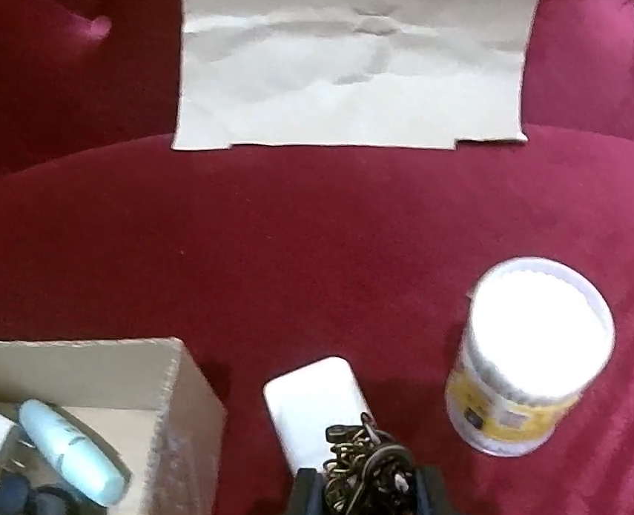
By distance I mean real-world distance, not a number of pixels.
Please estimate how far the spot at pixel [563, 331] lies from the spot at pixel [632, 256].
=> It comes to 6.6 inches.
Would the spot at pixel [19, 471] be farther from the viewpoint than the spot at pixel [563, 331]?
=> Yes
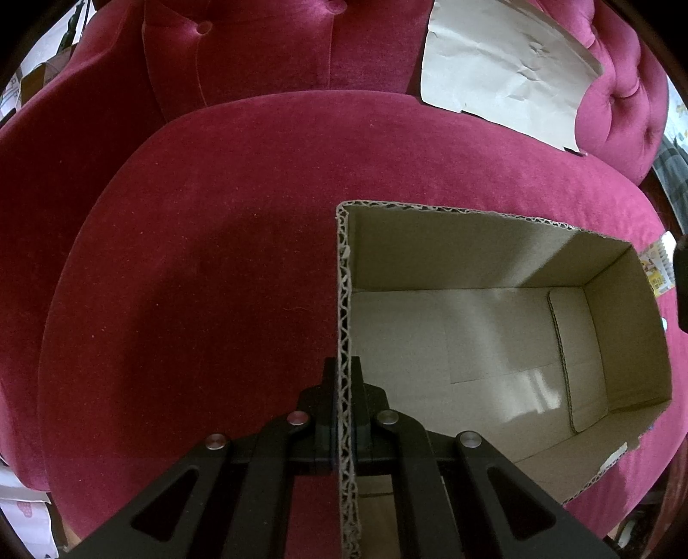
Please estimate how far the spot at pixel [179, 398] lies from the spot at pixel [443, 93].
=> It comes to 15.5 inches.
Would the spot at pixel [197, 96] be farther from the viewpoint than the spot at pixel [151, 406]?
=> Yes
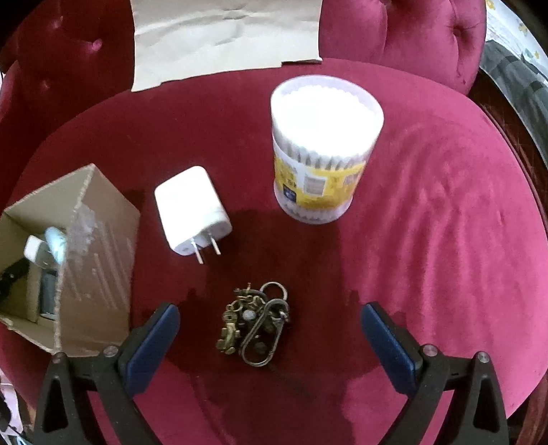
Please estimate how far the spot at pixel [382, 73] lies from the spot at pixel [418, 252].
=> It comes to 11.5 inches.
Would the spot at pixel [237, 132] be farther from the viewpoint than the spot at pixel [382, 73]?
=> No
